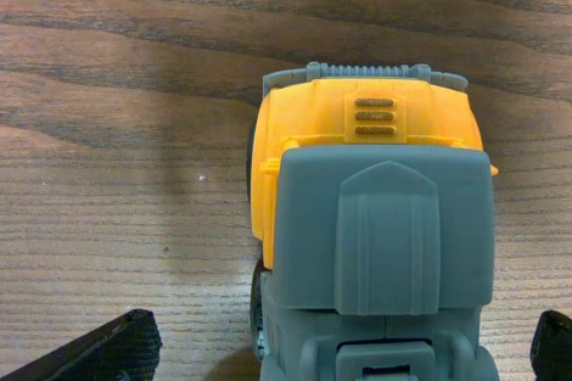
Input: gap between jaw tips and the truck?
A: 3.2 cm B: 4.7 cm
Output: B
